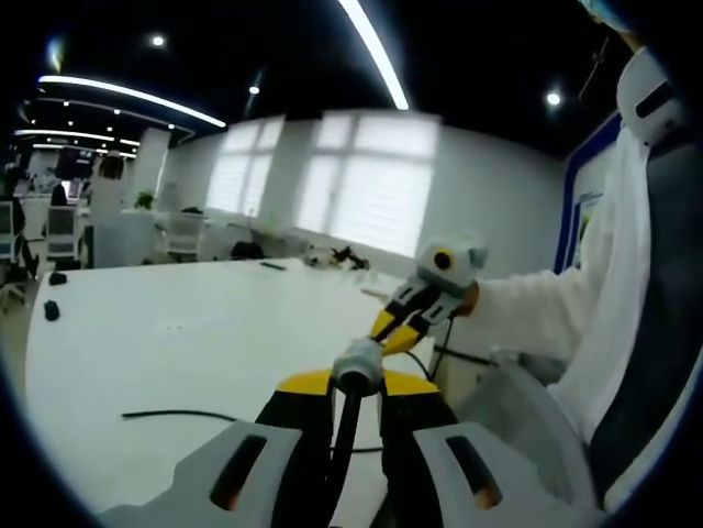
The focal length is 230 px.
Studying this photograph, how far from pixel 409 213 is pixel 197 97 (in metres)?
4.123

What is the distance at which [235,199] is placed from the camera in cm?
335.2

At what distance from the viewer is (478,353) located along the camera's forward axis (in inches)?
89.31

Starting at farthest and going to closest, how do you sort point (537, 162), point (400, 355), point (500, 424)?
point (537, 162), point (400, 355), point (500, 424)

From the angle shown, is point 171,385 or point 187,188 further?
point 187,188

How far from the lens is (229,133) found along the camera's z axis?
11.211 feet

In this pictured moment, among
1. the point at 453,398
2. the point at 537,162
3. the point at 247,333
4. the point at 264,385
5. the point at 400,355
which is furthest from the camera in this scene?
the point at 537,162

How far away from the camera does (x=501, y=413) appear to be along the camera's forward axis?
0.729 feet

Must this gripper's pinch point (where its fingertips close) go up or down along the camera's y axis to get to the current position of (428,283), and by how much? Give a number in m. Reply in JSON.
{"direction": "up", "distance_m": 0.035}

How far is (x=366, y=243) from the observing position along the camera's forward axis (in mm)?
2646

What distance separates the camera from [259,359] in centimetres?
49.5

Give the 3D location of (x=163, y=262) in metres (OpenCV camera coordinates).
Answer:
(-2.302, -0.037, 2.101)

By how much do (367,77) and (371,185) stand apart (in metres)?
1.407

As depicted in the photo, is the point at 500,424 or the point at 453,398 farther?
the point at 453,398

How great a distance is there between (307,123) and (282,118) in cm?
52.8

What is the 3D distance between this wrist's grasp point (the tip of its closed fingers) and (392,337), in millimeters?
137

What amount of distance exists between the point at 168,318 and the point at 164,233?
239.9cm

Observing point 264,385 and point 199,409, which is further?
point 264,385

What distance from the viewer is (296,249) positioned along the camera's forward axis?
8.393 ft

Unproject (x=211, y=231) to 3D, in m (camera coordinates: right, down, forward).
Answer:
(-1.912, -0.453, 2.671)

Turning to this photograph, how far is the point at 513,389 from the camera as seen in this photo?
226 mm

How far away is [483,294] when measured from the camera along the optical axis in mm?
304

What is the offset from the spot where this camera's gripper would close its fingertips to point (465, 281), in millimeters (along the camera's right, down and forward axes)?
(134, -39, 150)

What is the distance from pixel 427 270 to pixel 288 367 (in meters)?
0.400

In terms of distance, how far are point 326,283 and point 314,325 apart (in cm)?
60.1

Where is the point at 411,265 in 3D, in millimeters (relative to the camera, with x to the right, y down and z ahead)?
(622, 2, 2486)

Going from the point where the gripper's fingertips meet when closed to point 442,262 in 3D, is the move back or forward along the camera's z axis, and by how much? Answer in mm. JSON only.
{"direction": "forward", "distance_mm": 159}
